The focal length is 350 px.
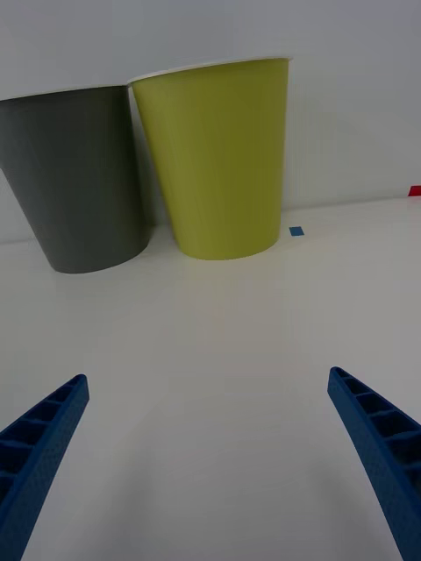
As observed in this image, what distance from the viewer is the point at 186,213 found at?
453 mm

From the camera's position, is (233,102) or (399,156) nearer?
(233,102)

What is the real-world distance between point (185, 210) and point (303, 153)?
0.826ft

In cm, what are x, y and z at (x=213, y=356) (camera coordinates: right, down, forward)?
(0.4, 6.6, 30.3)

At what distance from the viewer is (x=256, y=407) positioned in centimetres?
24.8

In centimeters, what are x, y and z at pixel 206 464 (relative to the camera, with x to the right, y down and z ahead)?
(-0.2, 11.5, 21.4)

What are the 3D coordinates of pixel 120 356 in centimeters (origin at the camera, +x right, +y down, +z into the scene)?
(-8.2, 7.0, 31.8)

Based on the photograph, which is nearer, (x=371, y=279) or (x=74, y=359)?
(x=74, y=359)

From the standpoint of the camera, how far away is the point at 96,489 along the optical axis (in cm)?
20.8

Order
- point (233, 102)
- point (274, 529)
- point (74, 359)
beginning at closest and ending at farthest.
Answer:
point (274, 529)
point (74, 359)
point (233, 102)

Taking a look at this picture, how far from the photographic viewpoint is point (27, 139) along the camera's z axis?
0.388m

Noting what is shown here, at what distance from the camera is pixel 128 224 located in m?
0.495

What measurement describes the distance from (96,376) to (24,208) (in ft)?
0.918

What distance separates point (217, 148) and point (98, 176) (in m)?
0.157

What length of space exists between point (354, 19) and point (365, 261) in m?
0.341

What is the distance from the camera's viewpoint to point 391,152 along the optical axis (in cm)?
57.0

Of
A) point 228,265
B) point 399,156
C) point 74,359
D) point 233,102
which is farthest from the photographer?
point 399,156

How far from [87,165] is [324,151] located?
37.9cm

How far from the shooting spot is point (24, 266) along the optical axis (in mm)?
545

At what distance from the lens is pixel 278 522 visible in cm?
18.0

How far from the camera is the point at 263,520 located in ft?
0.597

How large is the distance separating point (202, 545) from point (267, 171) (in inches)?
14.75

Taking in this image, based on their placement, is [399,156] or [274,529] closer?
[274,529]
